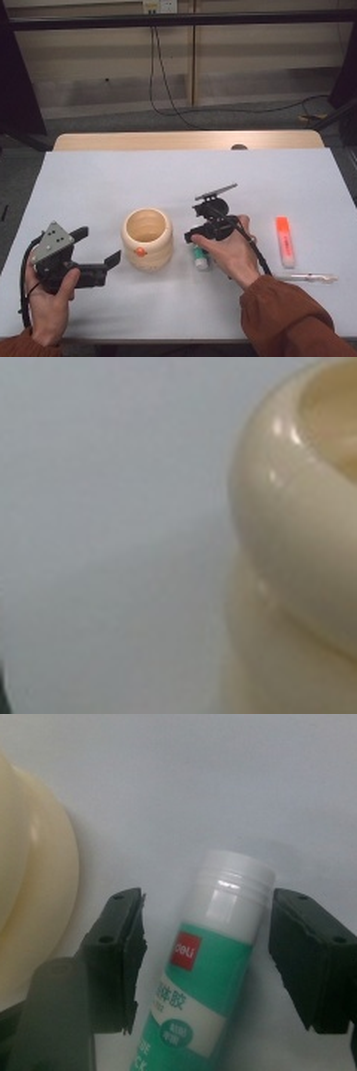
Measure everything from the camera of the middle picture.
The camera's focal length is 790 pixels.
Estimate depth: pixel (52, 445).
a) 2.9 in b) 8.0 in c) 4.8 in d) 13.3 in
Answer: d
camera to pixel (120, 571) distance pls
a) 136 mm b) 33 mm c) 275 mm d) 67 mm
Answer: c
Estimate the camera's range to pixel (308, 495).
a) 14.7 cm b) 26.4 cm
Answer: a
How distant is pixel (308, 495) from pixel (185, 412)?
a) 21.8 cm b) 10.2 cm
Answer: a
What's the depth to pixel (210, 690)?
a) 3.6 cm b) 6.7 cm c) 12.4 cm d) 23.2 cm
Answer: d
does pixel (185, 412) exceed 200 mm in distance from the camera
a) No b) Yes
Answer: b
